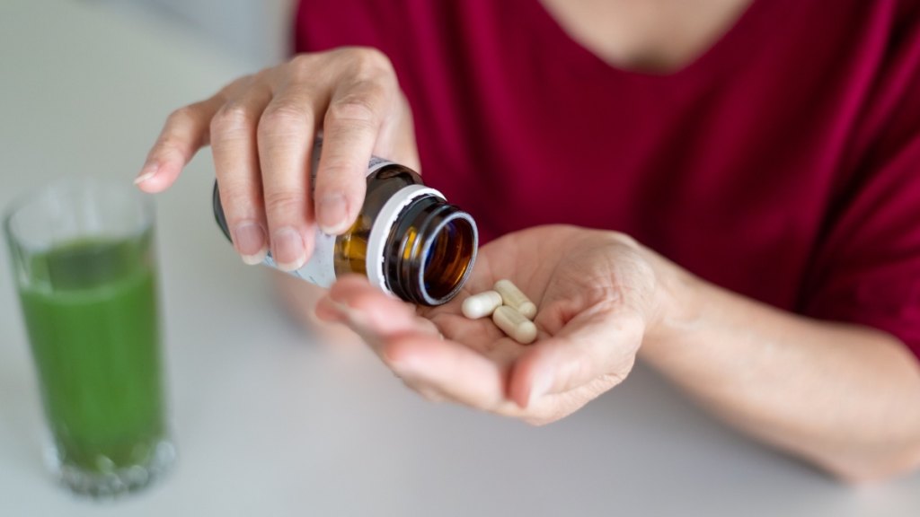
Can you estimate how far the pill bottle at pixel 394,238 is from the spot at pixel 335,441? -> 14.5 centimeters.
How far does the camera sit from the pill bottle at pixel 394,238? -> 49.6 centimeters.
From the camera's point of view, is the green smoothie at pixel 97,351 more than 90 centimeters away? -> No.
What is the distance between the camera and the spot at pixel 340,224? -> 48.9 centimeters.
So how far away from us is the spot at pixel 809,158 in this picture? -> 68.2 centimeters.
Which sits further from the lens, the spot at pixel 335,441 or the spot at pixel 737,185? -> The spot at pixel 737,185.
